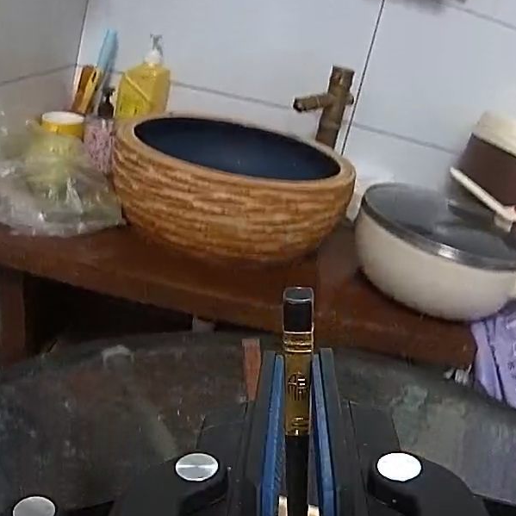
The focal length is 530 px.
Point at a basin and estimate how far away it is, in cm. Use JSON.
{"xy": [237, 191], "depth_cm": 66.5}
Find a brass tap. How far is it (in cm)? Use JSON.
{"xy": [332, 102], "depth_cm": 95.6}
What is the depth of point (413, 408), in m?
0.557
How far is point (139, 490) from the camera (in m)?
0.073
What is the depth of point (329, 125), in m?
0.985
